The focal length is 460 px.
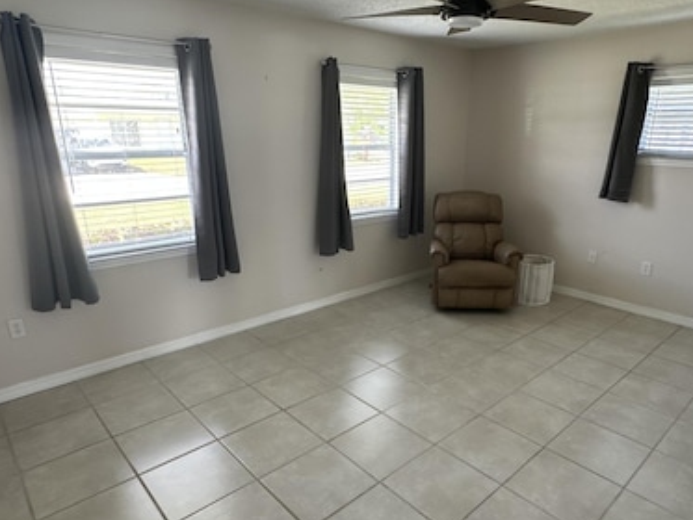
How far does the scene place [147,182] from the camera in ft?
10.6

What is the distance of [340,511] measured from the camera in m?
1.91

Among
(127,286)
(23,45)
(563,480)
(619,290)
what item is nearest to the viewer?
(563,480)

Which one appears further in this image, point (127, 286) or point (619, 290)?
point (619, 290)

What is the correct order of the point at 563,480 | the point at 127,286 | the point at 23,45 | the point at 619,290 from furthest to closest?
the point at 619,290 > the point at 127,286 > the point at 23,45 > the point at 563,480

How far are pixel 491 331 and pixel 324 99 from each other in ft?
7.58

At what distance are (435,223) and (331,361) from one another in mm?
1930

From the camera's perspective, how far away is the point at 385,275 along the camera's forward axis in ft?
15.5

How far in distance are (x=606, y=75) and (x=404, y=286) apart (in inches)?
104

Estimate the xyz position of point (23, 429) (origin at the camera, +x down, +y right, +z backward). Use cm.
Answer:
(92, -171, -257)

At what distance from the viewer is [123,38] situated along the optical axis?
2939 millimetres

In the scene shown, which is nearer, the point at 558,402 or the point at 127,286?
the point at 558,402

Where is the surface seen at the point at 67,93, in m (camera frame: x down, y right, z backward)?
(-0.96, -1.60, -2.87)

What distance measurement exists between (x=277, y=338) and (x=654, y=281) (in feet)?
10.6

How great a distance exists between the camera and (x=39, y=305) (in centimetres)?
280

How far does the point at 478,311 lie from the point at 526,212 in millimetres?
1314

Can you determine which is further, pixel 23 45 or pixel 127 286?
pixel 127 286

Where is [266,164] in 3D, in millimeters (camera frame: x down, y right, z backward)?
(-732, -595, -3677)

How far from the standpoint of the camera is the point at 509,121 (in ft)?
15.2

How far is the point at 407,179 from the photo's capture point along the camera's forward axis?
449 centimetres

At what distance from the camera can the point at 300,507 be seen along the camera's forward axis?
194cm

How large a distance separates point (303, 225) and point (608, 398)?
2614 mm

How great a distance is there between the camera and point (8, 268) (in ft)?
9.09
